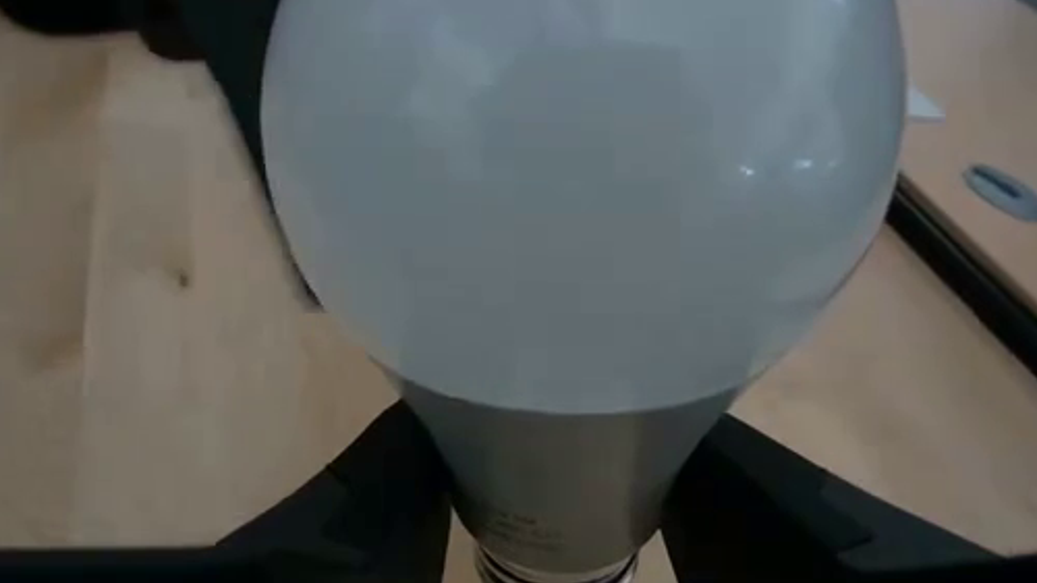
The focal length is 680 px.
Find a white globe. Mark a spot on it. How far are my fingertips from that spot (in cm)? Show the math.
Where the fingertips would meet: pixel (550, 406), depth ≈ 10.9 cm
White globe: pixel (585, 94), depth ≈ 5.5 cm
Forward = object depth - fingertip depth = 5.5 - 10.9 = -5.4 cm
Right of the fingertips ≈ -0.2 cm
Down from the fingertips ≈ -3.5 cm
Distance = sqrt(forward^2 + right^2 + down^2) = sqrt((-5.4)^2 + (-0.2)^2 + (-3.5)^2) = 6.4 cm
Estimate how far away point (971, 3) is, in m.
1.023
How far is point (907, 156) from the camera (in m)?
0.587
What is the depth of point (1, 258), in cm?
29.5
